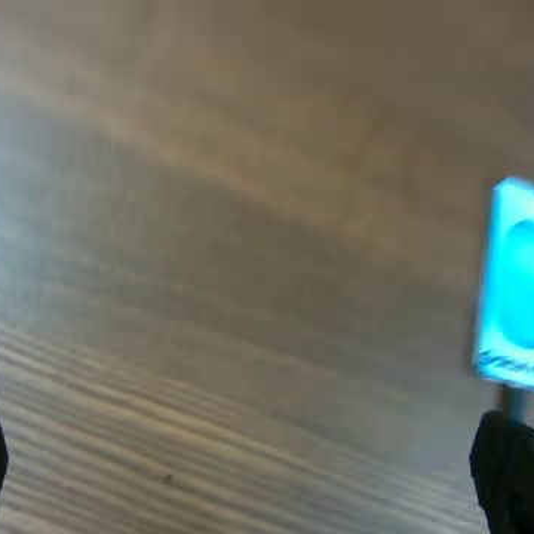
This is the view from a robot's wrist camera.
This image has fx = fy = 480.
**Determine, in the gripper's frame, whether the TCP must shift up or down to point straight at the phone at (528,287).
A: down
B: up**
A

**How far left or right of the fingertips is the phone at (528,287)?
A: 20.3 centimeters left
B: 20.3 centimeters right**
B

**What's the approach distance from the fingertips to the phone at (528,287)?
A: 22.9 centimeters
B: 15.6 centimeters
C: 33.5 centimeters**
A

